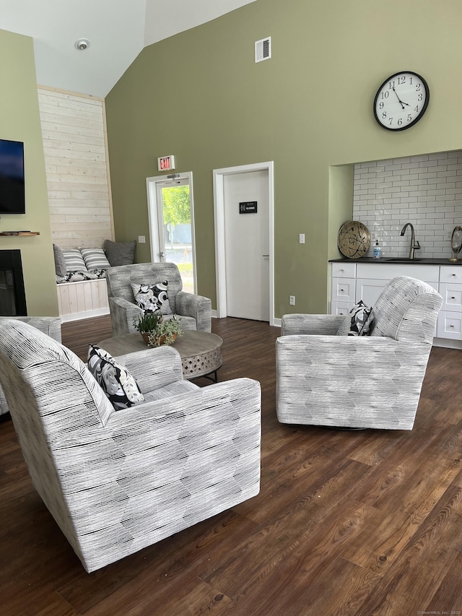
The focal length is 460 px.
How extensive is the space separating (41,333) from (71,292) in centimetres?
529

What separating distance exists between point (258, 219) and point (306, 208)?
0.84m

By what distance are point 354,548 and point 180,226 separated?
5.68m

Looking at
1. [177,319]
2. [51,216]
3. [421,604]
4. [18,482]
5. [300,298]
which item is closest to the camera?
[421,604]

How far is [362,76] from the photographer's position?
4773 millimetres

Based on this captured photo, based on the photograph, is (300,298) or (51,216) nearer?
(300,298)

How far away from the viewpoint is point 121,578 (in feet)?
5.79

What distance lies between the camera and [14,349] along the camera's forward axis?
1.52m

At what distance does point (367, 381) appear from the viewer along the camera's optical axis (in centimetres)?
275

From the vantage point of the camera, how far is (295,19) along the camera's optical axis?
202 inches

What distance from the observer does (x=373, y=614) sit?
5.15ft

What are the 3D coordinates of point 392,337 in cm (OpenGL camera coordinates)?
(96, -18, -274)

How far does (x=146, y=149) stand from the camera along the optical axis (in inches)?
277

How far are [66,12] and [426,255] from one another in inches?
205

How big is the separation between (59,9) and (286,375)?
5.37 m

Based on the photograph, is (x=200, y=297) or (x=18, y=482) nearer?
(x=18, y=482)

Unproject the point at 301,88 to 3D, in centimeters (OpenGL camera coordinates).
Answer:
(80, 250, -523)

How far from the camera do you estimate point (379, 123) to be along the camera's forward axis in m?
4.71

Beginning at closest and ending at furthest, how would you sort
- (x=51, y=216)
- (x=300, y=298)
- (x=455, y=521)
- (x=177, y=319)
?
1. (x=455, y=521)
2. (x=177, y=319)
3. (x=300, y=298)
4. (x=51, y=216)

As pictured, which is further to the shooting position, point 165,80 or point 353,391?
point 165,80

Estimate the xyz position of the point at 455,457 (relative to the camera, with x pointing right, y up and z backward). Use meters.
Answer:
(1.26, -0.84, -2.58)

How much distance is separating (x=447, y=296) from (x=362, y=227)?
4.39 ft

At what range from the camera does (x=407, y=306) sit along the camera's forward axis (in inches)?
105
